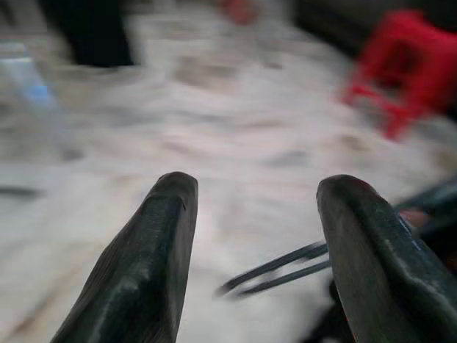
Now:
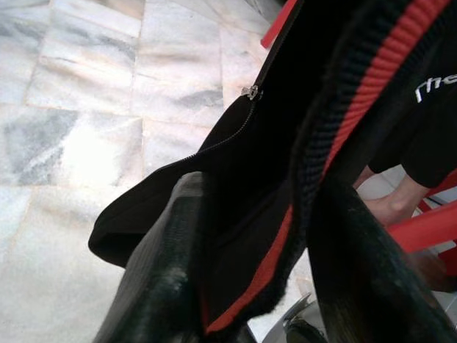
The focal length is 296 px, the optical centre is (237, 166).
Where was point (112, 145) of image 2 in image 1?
[215, 206]
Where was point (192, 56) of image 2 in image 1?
[276, 121]
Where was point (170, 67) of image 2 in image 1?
[259, 134]
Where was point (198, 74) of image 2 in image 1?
[283, 137]
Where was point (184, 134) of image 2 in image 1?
[275, 193]
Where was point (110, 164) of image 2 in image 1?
[214, 223]
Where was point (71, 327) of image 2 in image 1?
out of view
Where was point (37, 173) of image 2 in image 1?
hidden
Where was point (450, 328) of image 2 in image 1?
on the gripper
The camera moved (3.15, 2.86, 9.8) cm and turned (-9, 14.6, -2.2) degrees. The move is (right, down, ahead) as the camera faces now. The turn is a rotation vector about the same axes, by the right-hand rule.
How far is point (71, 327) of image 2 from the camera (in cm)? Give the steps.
Match in image 1: out of view, so can't triangulate
Depth ≈ 55.9 cm
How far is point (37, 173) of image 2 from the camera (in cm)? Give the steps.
Match in image 1: hidden, so can't triangulate
Depth ≈ 67.4 cm
